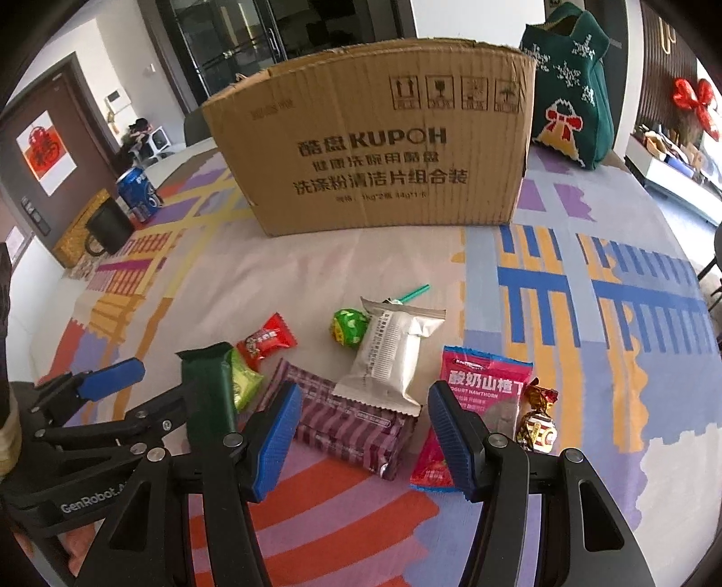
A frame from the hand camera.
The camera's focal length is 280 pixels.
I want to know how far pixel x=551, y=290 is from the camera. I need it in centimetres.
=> 17.3 centimetres
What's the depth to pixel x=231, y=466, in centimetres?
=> 6.2 centimetres
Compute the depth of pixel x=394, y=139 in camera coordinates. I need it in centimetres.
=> 15.8 centimetres
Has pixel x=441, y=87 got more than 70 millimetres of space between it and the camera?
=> Yep
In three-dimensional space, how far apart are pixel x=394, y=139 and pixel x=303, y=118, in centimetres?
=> 6.3 centimetres
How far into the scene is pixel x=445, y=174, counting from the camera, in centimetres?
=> 17.7 centimetres
